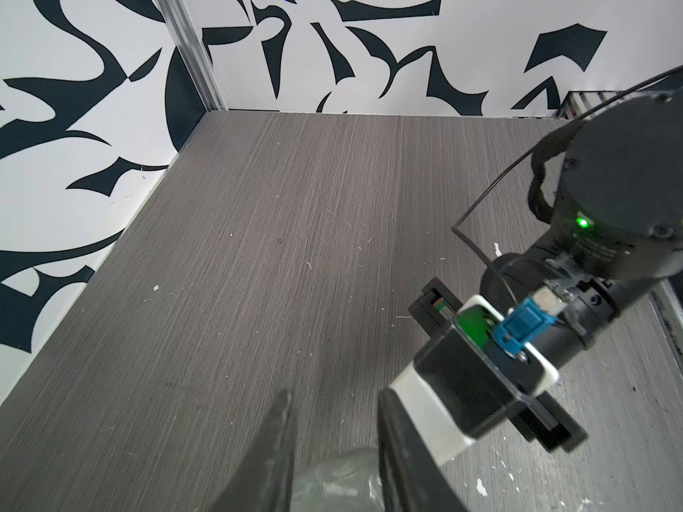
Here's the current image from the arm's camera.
Report the point-to-point distance between point (57, 315) and point (240, 452). Report lengths in centimetres.
=> about 31.2 cm
Let me know the depth of point (57, 315). Report lengths in centimetres.
=> about 37.0 cm
Give me the direct distance from point (135, 448) to point (46, 391). Report lengths in centimetres.
=> about 14.3 cm
Depth reading at point (135, 448)? Report lengths in centimetres.
=> about 28.7 cm
Is the separation between point (314, 435) and the camera under 62 cm? Yes or no?
=> yes
How far does the camera sit from point (420, 477)? Report lengths in centimetres.
=> about 6.3 cm
Distance of point (240, 452) from camera < 20 cm? Yes or no?
=> no
what is distance of point (46, 391) to the camera
Report lengths in centimetres.
=> about 32.5 cm
